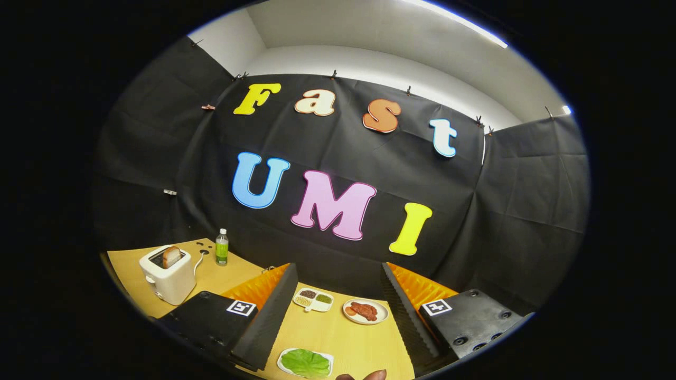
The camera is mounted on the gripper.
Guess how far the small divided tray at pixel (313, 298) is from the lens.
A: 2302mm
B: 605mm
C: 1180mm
B
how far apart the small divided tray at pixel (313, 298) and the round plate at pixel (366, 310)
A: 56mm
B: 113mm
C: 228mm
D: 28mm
C
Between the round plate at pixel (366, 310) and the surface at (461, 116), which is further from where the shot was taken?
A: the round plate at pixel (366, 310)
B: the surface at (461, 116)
B
